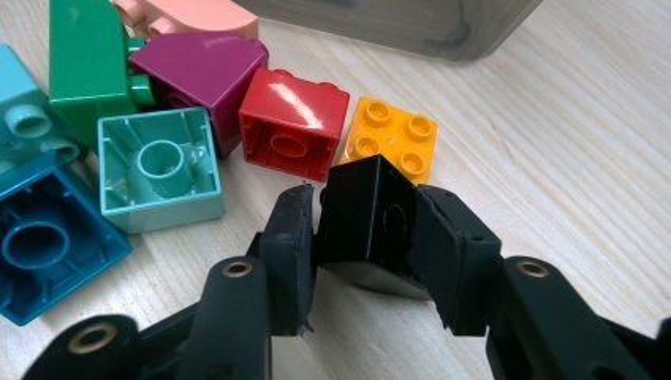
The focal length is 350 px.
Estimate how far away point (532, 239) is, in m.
0.14
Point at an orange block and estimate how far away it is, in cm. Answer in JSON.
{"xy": [393, 146], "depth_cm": 12.3}
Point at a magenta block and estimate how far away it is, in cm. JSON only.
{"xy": [201, 75], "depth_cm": 10.7}
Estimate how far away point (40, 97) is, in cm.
9.7
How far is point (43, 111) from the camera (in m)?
0.10
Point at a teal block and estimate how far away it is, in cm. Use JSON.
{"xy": [43, 238], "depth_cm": 9.4}
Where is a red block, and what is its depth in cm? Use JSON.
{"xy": [295, 121], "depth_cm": 10.5}
